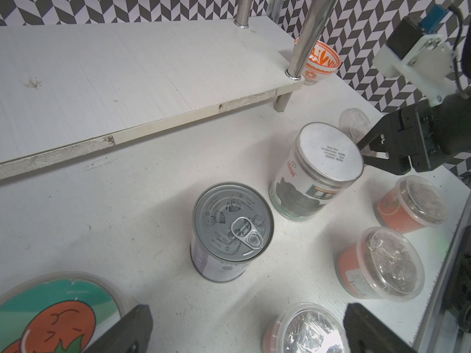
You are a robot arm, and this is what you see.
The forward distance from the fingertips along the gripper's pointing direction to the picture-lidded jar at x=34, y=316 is 0.01m.
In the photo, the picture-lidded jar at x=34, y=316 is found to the left of the gripper.
